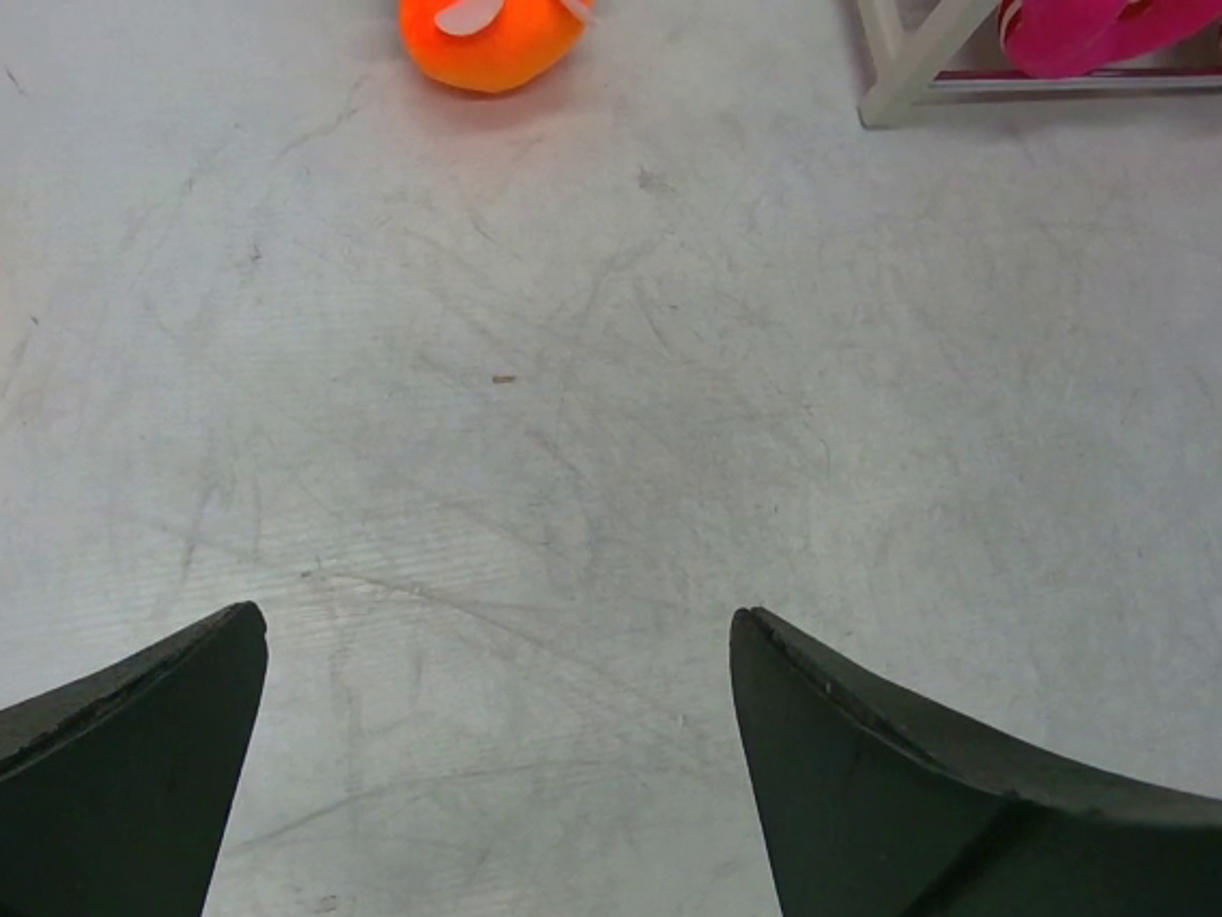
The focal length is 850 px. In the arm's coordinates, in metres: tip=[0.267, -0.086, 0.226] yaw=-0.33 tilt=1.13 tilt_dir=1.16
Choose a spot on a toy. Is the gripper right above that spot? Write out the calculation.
Toy: pixel (474, 44)
Spot straight below the gripper: (436, 683)
Gap right in the picture ≈ 0.003 m
Gap up in the picture ≈ 0.263 m
Picture right, in the arm's axes = (cos(yaw), sin(yaw)) = (cos(-0.33), sin(-0.33)) = (0.946, -0.324)
Picture up, in the arm's axes = (-sin(yaw), cos(yaw)) = (0.324, 0.946)
Move = gap right · picture right + gap up · picture up = 0.003 · (0.946, -0.324) + 0.263 · (0.324, 0.946) = (0.088, 0.248) m
Goal = tip + move = (0.267, -0.086) + (0.088, 0.248) = (0.355, 0.162) m
Distance to move = √(0.088² + 0.248²) = 0.263 m
Lined up (within 0.02 m)? 0.263 ≥ 0.02, so no
